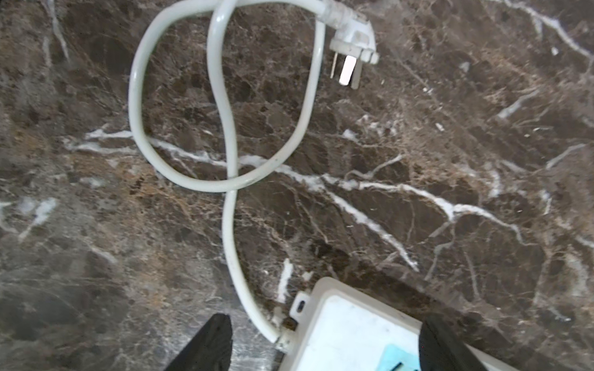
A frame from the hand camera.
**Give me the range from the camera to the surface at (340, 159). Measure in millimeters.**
About 185 mm.

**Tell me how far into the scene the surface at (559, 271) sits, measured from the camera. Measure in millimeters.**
Maybe 187 mm.

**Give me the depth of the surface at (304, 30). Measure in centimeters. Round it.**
Roughly 19 cm from the viewpoint.

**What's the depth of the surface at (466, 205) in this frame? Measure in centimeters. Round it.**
About 19 cm from the camera.

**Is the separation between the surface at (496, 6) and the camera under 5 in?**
nope

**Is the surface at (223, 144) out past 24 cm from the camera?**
nope

